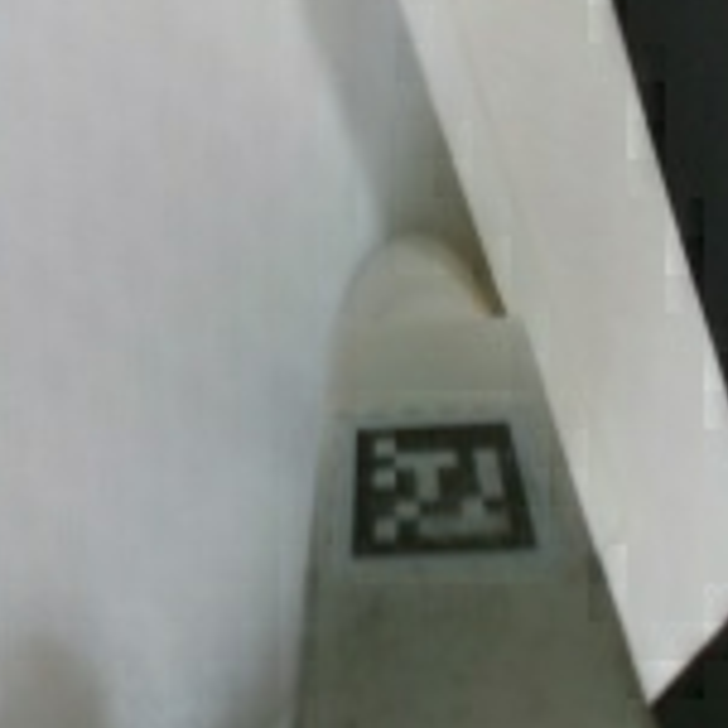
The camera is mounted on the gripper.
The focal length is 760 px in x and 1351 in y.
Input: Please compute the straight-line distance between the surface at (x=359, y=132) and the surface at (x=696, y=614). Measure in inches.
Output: It's about 3.1 inches.
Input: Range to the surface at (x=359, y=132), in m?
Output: The depth is 0.147 meters.
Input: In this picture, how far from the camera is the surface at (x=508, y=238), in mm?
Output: 123 millimeters or so.
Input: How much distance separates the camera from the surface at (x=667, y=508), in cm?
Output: The camera is 13.0 centimeters from the surface at (x=667, y=508).
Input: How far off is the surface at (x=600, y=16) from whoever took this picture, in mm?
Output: I'd say 117 millimeters.
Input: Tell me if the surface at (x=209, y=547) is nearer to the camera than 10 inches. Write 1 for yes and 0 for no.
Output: 1
